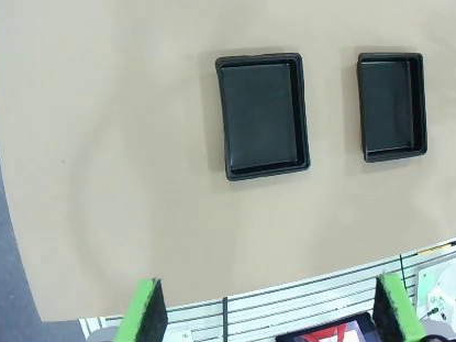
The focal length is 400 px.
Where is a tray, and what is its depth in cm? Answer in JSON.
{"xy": [260, 86], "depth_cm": 63.0}
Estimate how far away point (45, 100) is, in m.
0.539
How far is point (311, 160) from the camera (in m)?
0.677
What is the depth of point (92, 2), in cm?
53.6
